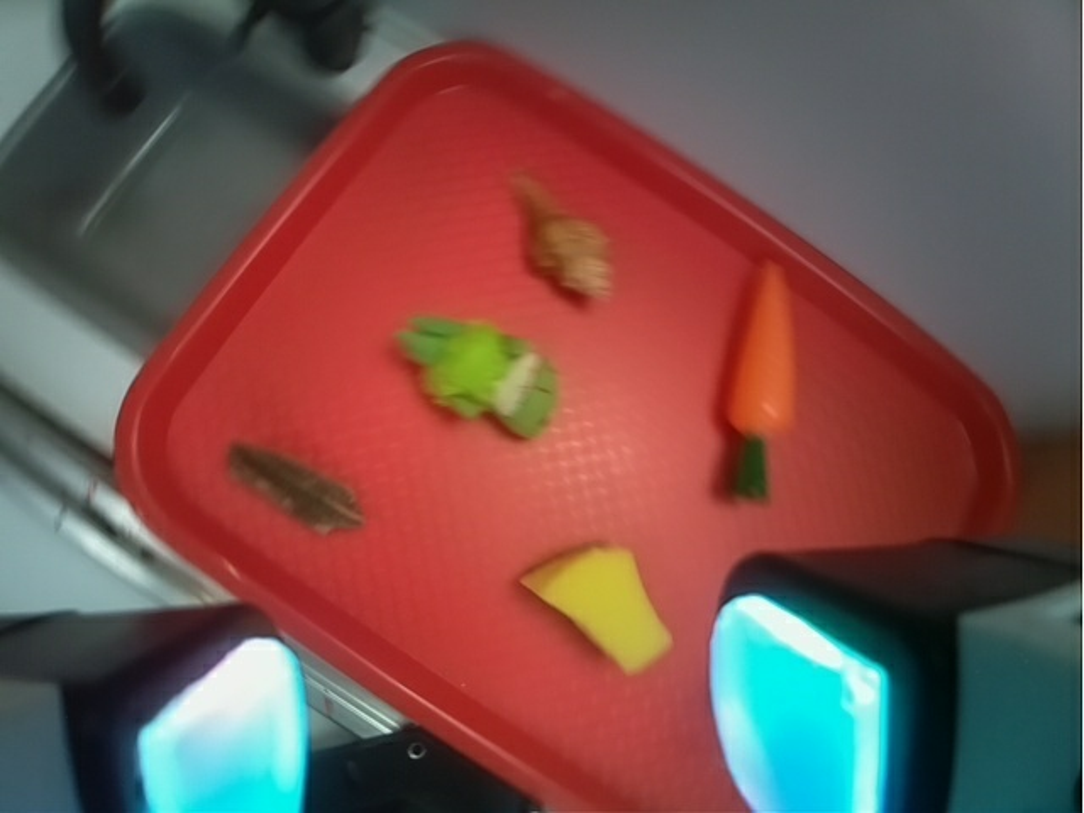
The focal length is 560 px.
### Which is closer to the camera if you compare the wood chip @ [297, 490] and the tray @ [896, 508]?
The closer one is the wood chip.

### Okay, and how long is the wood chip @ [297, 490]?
Approximately 65 millimeters.

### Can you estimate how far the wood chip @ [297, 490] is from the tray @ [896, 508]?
About 302 millimeters.

